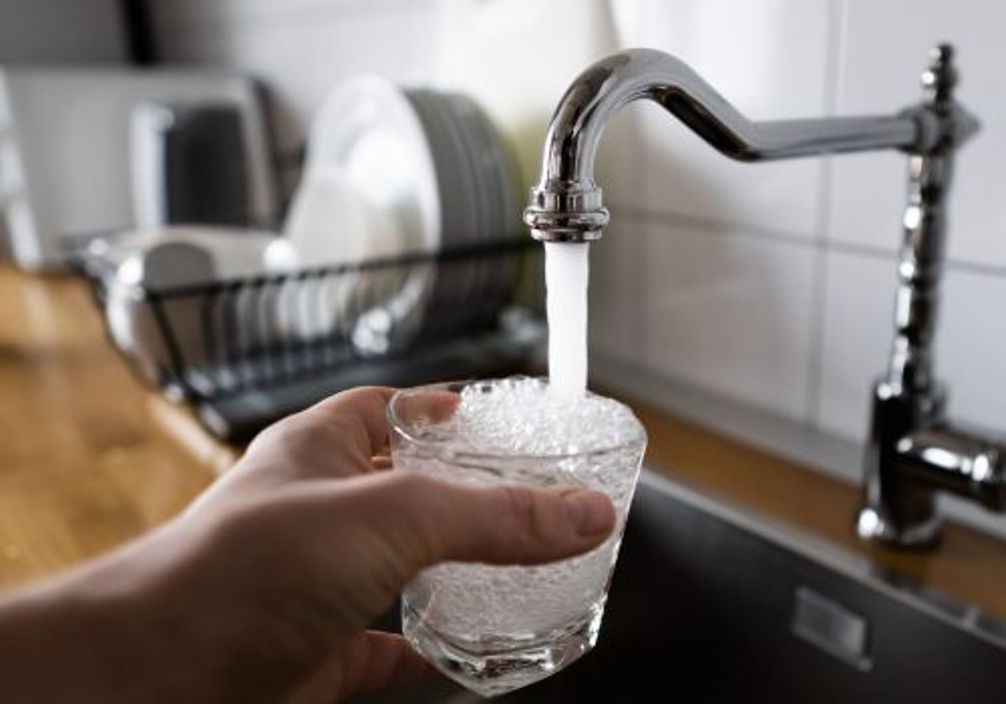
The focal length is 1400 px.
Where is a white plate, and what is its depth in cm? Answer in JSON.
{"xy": [385, 182], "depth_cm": 124.2}
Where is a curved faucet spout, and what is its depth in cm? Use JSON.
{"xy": [711, 121], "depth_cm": 74.3}
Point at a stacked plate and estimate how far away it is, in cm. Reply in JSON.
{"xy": [417, 202], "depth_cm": 121.6}
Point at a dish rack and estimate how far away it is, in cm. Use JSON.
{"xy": [324, 330], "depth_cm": 123.9}
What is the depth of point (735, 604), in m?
0.952
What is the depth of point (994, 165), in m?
0.906
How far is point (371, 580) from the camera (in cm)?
62.8
